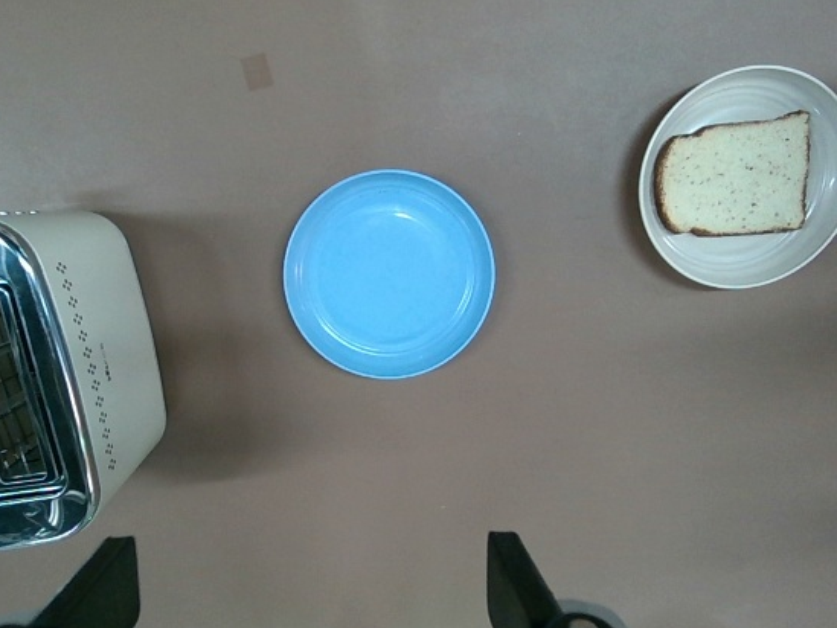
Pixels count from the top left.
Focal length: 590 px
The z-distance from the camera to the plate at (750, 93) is 53.2 centimeters.
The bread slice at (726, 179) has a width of 13.6 centimeters.
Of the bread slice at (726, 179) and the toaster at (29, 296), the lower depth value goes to the toaster.
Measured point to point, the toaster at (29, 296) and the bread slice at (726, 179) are 59.4 centimeters apart.
